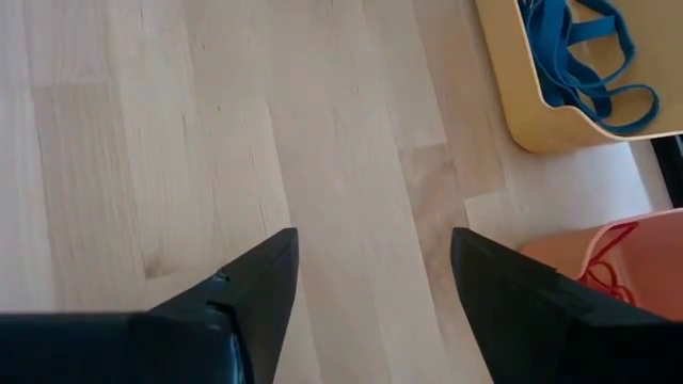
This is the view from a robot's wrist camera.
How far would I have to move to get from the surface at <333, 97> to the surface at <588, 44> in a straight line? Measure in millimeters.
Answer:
266 millimeters.
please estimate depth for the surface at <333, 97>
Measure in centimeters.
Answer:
26.7 centimeters.
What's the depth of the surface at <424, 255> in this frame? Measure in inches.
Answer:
10.4 inches.
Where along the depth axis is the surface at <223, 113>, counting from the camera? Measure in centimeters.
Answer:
24.2 centimeters.
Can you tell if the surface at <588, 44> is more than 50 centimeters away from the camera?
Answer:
No.
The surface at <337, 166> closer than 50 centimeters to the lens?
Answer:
Yes.
